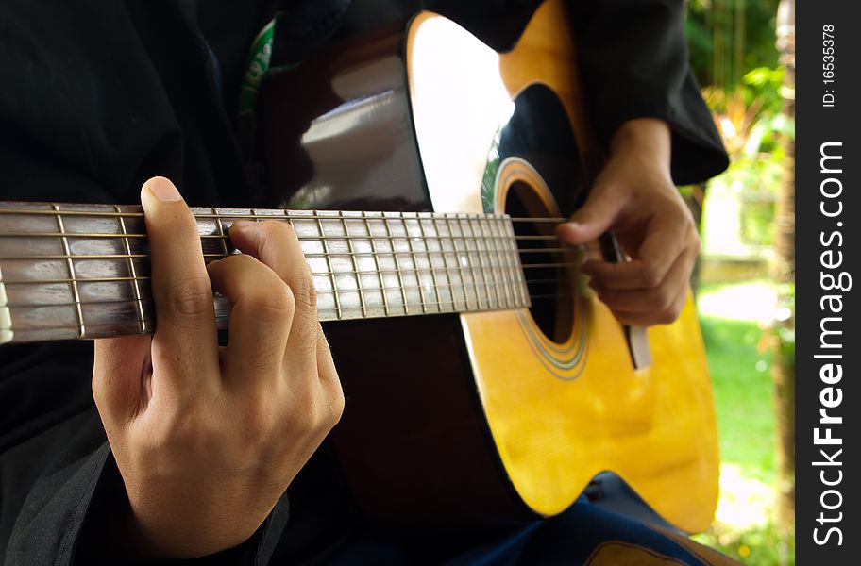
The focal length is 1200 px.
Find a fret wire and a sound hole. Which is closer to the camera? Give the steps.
Fret wire: pixel (71, 272), depth ≈ 39.3 cm
Sound hole: pixel (541, 263), depth ≈ 70.5 cm
Depths: 39.3 < 70.5
Closer to the camera: fret wire
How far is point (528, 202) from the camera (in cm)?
71.1
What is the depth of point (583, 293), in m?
0.738
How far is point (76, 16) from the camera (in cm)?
53.6
